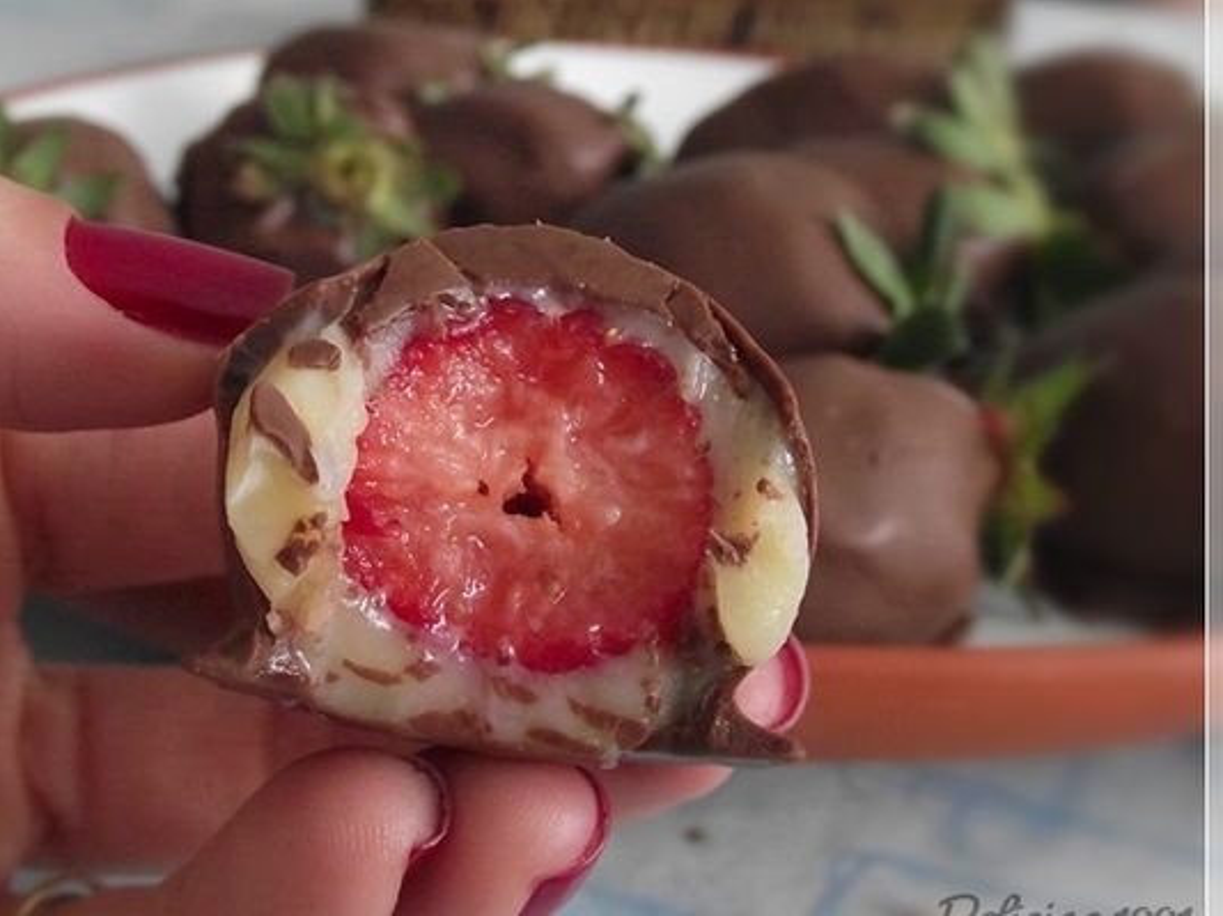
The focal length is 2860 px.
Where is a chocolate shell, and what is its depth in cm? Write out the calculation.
Pixel: (421, 671)
Endpoints: (223, 446), (801, 579)
Span in the image = √((801 - 223)² + (579 - 446)²) = 593 px
Real span ≈ 4.6 cm
Distance = focal length · real span / span in the image = 2860 · 4.6 / 593 = 22.2 cm
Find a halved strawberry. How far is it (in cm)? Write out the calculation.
Pixel: (531, 492)
Endpoints: (384, 386), (691, 598)
Span in the image = √((691 - 384)² + (598 - 386)²) = 373 px
Real span ≈ 2.9 cm
Distance = focal length · real span / span in the image = 2860 · 2.9 / 373 = 22.2 cm
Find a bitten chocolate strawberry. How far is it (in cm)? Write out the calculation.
Pixel: (515, 501)
Endpoints: (221, 437), (808, 565)
Span in the image = √((808 - 221)² + (565 - 437)²) = 601 px
Real span ≈ 4.7 cm
Distance = focal length · real span / span in the image = 2860 · 4.7 / 601 = 22.4 cm
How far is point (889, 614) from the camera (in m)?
0.304
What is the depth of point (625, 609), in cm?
22.5
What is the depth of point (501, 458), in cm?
22.6
